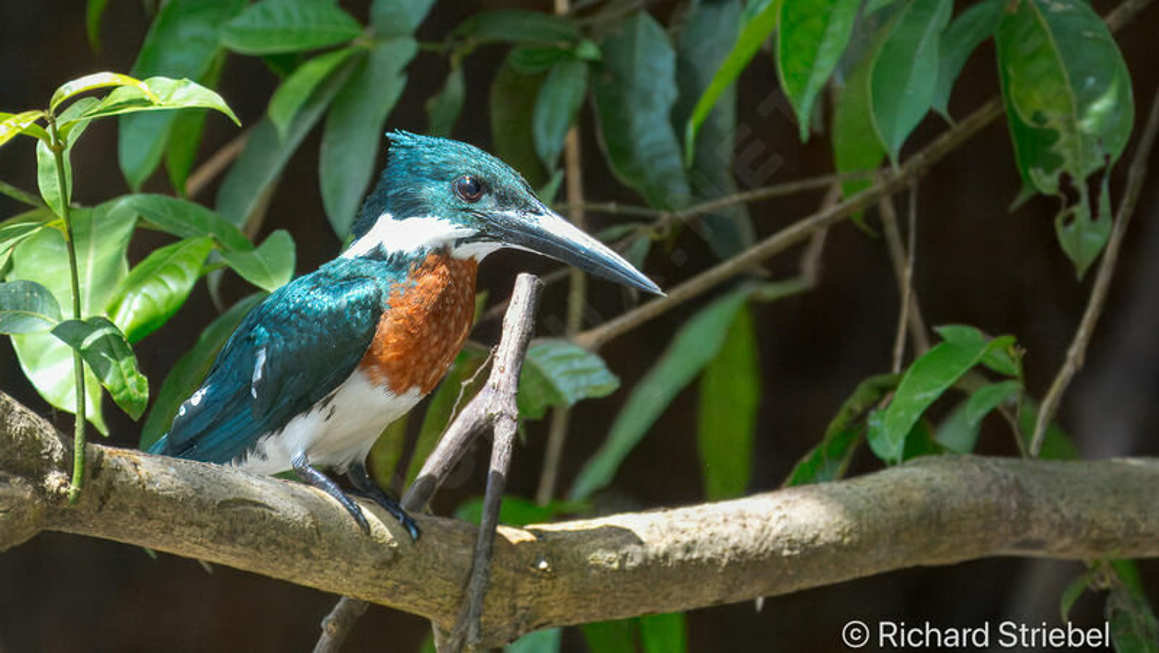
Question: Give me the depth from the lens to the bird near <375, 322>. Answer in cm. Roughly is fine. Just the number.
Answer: 66

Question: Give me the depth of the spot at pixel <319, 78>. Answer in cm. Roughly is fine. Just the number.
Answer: 84

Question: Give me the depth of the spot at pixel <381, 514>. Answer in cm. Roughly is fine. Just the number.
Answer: 65

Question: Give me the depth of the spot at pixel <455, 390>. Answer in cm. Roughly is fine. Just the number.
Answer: 86

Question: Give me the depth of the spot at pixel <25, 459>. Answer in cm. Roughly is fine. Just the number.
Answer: 55

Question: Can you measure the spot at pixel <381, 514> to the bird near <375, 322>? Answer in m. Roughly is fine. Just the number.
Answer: 0.07

